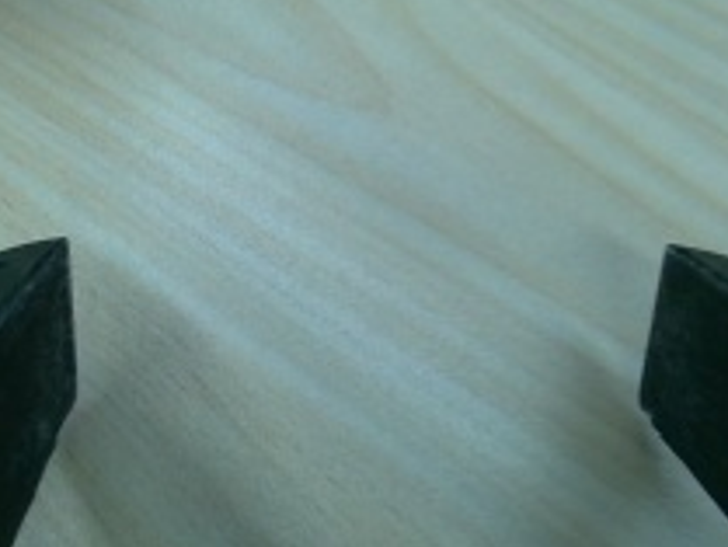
### Give me the depth of the surface at column 614, row 472.
approx. 11.0 centimeters

### Can you tell how far the surface at column 374, row 88 is from the camera?
approx. 13.2 centimeters

### Depth reading at the surface at column 193, row 447?
approx. 10.5 centimeters

### What's the camera depth reading for the surface at column 238, row 360?
approx. 11.0 centimeters

